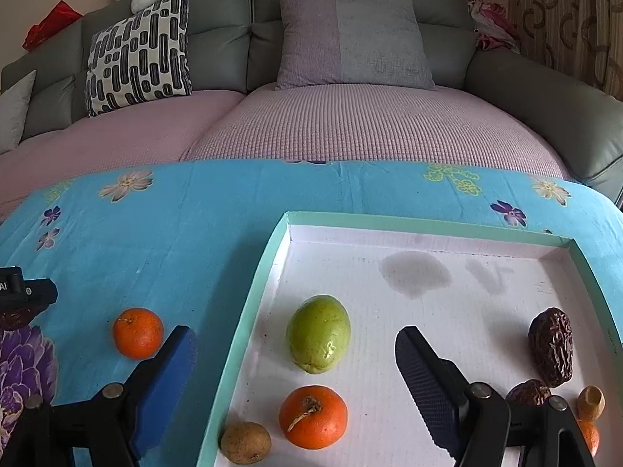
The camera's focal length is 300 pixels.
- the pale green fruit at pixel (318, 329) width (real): 0.04 metres
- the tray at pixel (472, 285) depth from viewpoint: 0.21 metres
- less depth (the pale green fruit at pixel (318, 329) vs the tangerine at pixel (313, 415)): the tangerine
